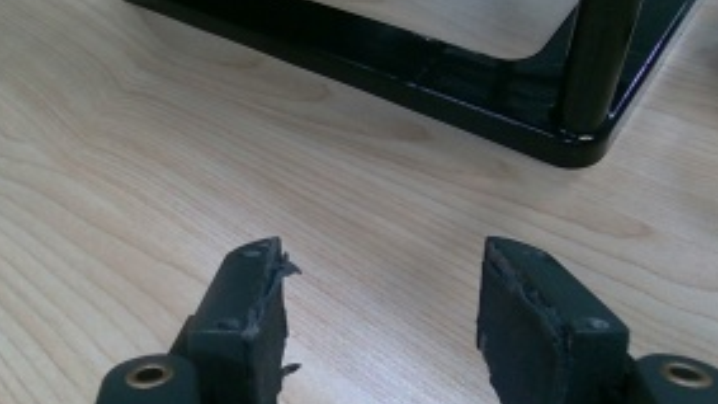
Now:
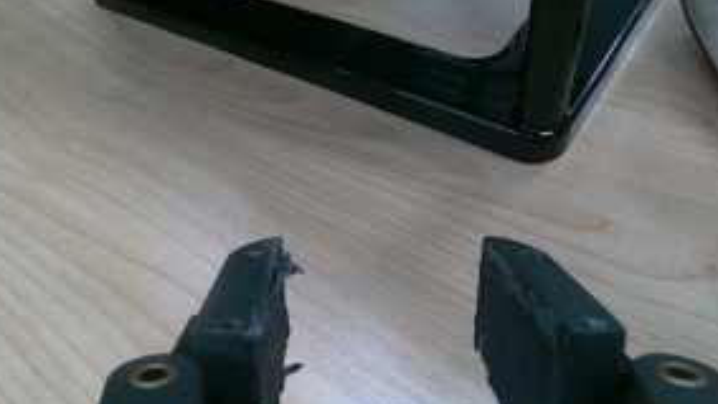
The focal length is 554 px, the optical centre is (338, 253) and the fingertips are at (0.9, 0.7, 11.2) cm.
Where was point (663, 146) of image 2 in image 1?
[707, 153]
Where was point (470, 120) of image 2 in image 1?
[506, 123]
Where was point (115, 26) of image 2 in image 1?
[141, 21]
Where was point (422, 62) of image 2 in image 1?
[455, 62]
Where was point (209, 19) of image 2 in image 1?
[236, 15]
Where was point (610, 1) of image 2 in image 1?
[651, 3]
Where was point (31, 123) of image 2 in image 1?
[56, 117]
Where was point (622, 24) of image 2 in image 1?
[665, 26]
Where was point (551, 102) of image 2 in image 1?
[593, 106]
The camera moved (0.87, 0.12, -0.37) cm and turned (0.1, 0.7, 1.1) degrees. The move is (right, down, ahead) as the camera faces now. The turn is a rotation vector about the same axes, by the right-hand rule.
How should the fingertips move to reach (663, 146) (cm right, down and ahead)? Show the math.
Same point in image 1: (707, 153)
Lens distortion: small
Without the rotation = (707, 153) rotated by (-0.1, -0.7, -1.1) degrees = (695, 148)
Parallax in x = 695 − 663 = 32 px
Pixels from centre = 695 − 338 = 357 px
Depth = (focal length × move right − pixels from centre × move ahead) ÷ parallax = (554 × 0.87 − 357 × (-0.37)) ÷ 32 = (481.98 − (-132.09)) ÷ 32 = 614.07 ÷ 32 = 19.2 cm
Right of the camera ≈ 11.4 cm
Down from the camera ≈ -3.8 cm
Offset = (right, down, depth) − fingertips = (11.4, -3.8, 19.2) − (0.9, 0.7, 11.2) = (10.5, -4.5, 8.0) cm
If I closed now, would that point be between the fingertips? no
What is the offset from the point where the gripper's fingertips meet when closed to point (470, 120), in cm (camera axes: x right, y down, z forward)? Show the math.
Same point in image 1: (506, 123)
Lens distortion: small
Without the rotation = (506, 123) rotated by (-0.1, -0.7, -1.1) degrees = (496, 121)
Parallax in x = 496 − 470 = 26 px
Pixels from centre = 496 − 338 = 158 px
Depth = (focal length × move right − pixels from centre × move ahead) ÷ parallax = (554 × 0.87 − 158 × (-0.37)) ÷ 26 = (481.98 − (-58.46)) ÷ 26 = 540.44 ÷ 26 = 20.8 cm
Right of the camera = (x − centre x) × depth ÷ focal length = (470 − 338) × 20.8 ÷ 554 = 5.0 cm
Down from the camera = (y − centre y) × depth ÷ focal length = (120 − 253) × 20.8 ÷ 554 = -5.0 cm
Offset = (right, down, depth) − fingertips = (5.0, -5.0, 20.8) − (0.9, 0.7, 11.2) = (4.1, -5.7, 9.6) cm
If I closed now, would that point be between the fingertips? no
